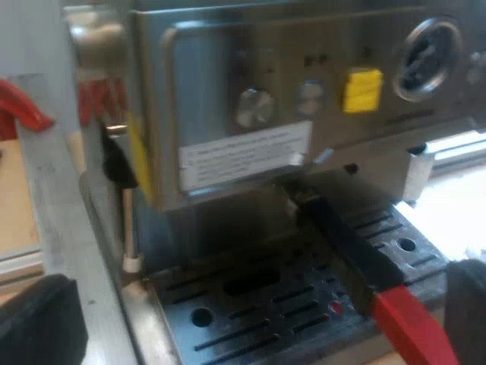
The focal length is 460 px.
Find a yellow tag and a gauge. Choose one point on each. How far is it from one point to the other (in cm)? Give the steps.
Yellow tag: pixel (362, 90), depth ~ 22.9 cm
Gauge: pixel (430, 58), depth ~ 24.7 cm
Gap in the image plane ~ 4.5 cm
Depth gap = 24.7 - 22.9 = 1.8 cm
Distance = sqrt(gap in the image plane**2 + depth gap**2) = sqrt(4.5**2 + 1.8**2) = 4.8 cm
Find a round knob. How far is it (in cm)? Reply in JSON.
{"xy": [254, 108], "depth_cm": 20.5}
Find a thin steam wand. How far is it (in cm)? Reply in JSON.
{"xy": [129, 220], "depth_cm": 34.4}
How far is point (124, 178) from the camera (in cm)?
31.2
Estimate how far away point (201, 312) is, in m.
0.373
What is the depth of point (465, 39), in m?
0.248
